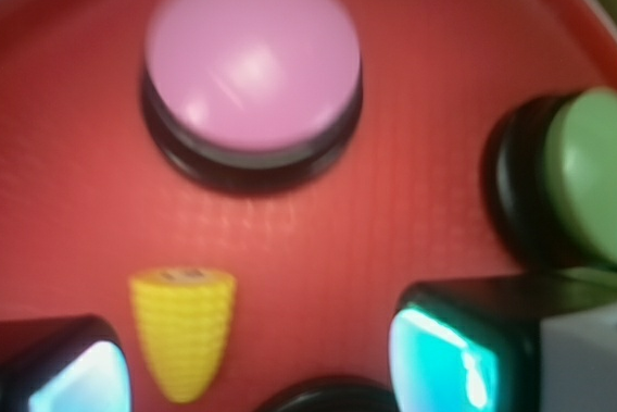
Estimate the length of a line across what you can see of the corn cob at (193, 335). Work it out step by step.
Physical size: about 2.9 cm
Edges: (138, 335), (228, 335)
Apparent size = 228 - 138 = 90 px
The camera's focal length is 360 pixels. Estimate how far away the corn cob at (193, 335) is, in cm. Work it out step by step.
Distance = focal length * physical size / apparent size = 360 * 2.9 / 90 = 11.6 cm
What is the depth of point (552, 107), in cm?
13.5
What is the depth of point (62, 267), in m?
0.132
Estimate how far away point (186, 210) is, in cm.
14.0
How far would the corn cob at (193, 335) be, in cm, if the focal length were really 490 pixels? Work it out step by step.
Distance = focal length * physical size / apparent size = 490 * 2.9 / 90 = 15.8 cm
